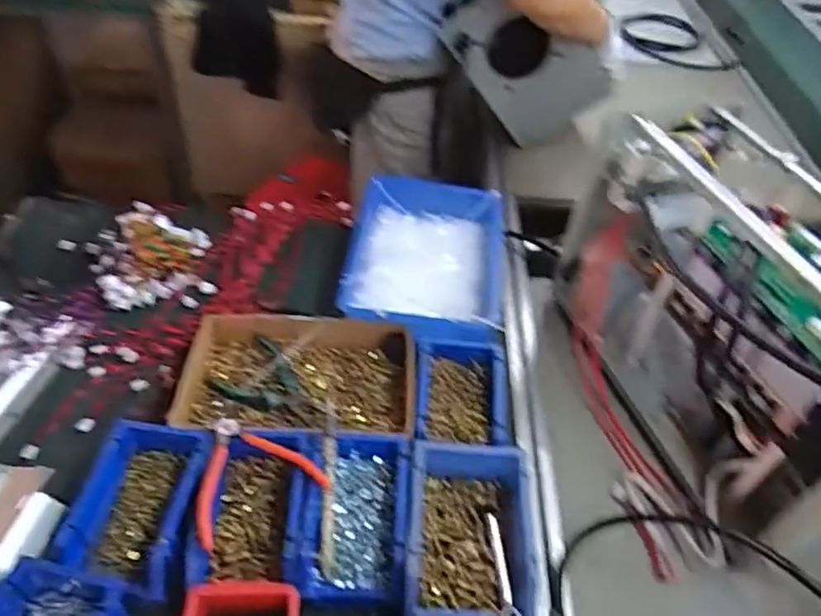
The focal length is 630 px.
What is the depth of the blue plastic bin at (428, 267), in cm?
91.4
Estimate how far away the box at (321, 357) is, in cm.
76.4
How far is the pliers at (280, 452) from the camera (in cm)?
63.4
